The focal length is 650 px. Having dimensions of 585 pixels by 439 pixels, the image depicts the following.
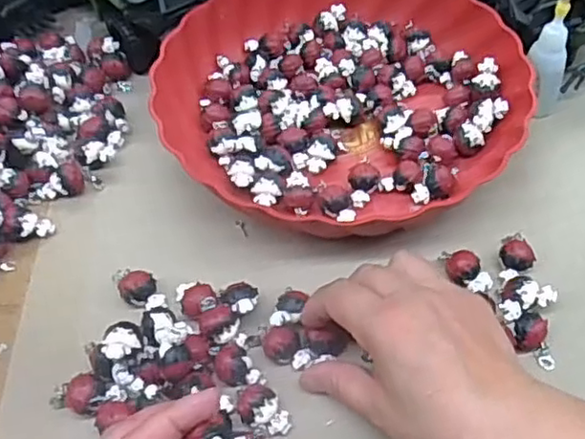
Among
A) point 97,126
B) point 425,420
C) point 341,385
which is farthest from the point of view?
point 97,126

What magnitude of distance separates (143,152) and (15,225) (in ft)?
0.313

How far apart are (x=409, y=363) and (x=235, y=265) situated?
15.2cm

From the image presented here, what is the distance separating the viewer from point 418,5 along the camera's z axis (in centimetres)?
49.9

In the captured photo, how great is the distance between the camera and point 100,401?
0.338 meters

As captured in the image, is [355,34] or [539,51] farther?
[355,34]

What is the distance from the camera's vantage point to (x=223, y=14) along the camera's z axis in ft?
1.630

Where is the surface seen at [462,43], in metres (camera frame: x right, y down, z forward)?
(0.127, -0.131, 0.475)

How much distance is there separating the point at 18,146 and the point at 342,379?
0.867ft

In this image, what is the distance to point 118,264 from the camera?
402 mm

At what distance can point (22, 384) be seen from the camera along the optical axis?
1.183 ft

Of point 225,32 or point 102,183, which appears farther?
point 225,32

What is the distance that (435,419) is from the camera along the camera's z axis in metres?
0.272

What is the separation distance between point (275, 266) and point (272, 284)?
0.048 ft

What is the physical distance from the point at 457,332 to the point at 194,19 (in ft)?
1.014

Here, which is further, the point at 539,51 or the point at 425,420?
the point at 539,51

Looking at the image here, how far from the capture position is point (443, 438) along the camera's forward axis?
0.886 feet

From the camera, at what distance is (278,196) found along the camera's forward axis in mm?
413

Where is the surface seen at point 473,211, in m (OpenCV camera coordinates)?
(0.119, -0.005, 0.416)

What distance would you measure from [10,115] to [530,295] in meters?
0.352

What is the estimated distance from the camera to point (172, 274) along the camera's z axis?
39.4 centimetres

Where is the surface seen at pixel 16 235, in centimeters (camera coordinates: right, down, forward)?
(-16.6, 1.0, 41.0)

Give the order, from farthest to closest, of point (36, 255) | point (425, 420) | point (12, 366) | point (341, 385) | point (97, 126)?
point (97, 126) → point (36, 255) → point (12, 366) → point (341, 385) → point (425, 420)
